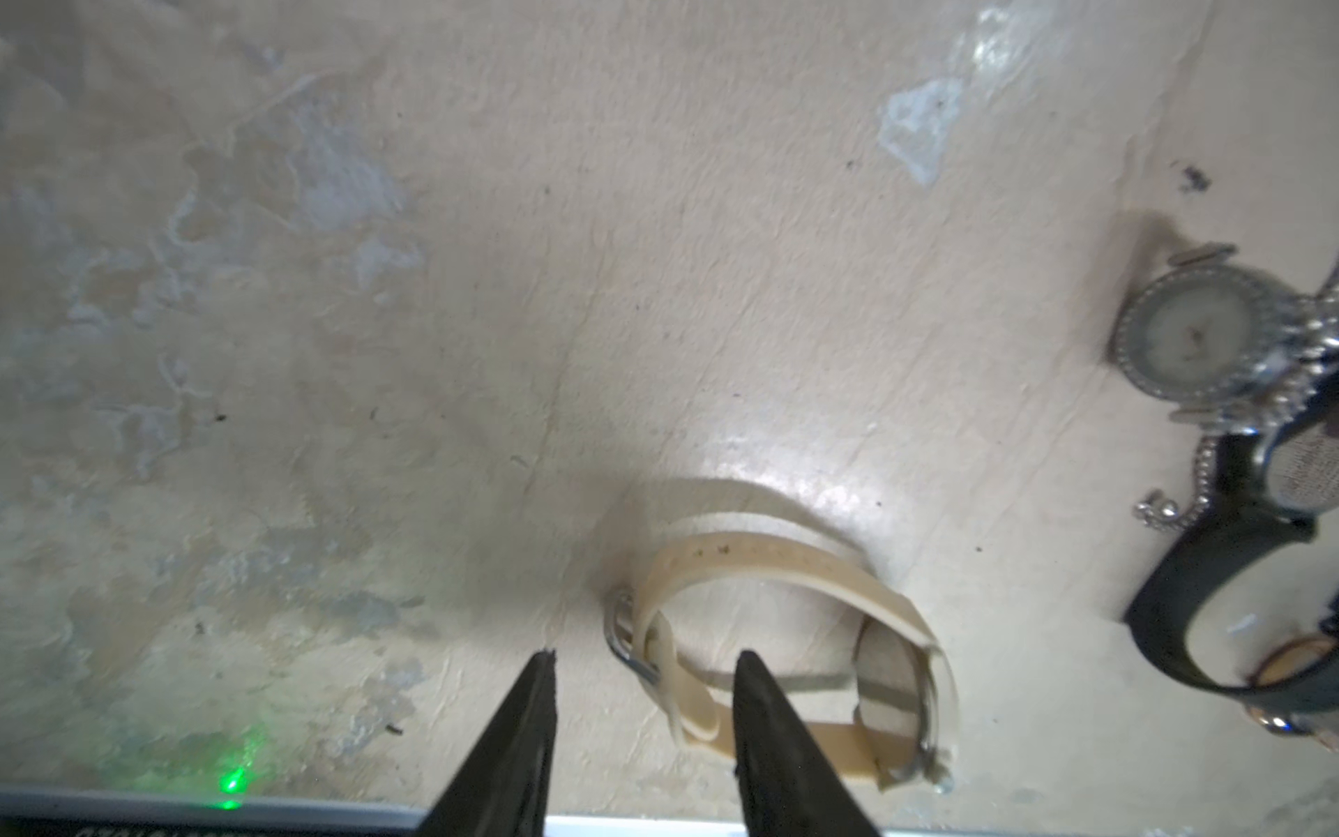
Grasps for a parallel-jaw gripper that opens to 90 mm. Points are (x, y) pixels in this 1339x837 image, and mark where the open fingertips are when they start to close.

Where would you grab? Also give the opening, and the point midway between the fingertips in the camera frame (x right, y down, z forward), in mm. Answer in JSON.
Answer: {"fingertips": [[737, 759], [808, 508]], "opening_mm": 68, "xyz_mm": [29, 53, 111]}

